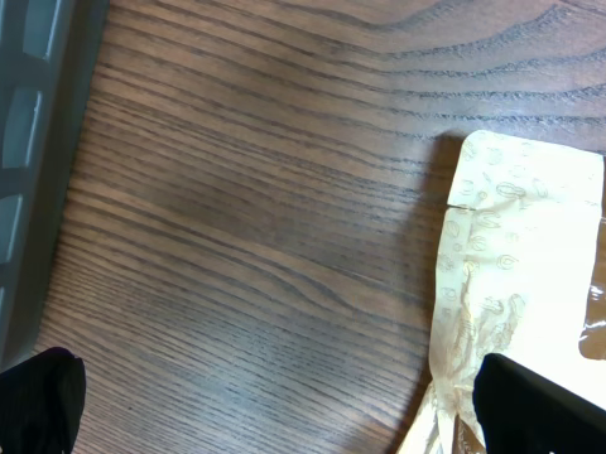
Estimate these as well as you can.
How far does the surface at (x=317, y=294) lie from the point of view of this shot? 7.0 in
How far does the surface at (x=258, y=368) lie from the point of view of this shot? 7.3 in
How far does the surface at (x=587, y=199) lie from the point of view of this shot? 5.2 in
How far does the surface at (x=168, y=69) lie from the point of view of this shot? 6.6 in
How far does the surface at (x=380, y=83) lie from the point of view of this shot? 6.4 in
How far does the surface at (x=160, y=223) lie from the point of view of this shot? 7.1 in
